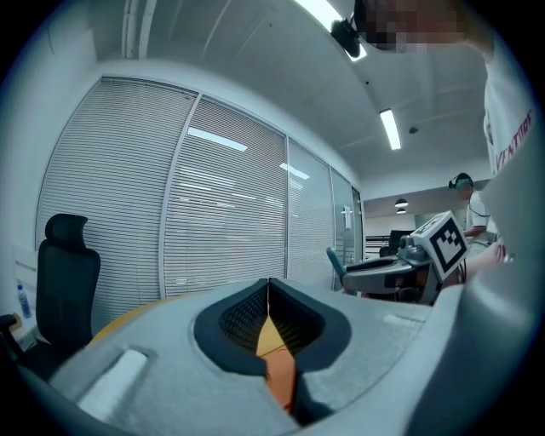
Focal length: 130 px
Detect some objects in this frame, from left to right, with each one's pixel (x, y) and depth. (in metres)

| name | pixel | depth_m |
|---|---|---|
| ceiling light | [193, 132] | 0.857 |
| white window blind | [226, 222] | 0.983 |
| white window blind | [311, 229] | 1.643 |
| white window blind | [342, 195] | 2.440 |

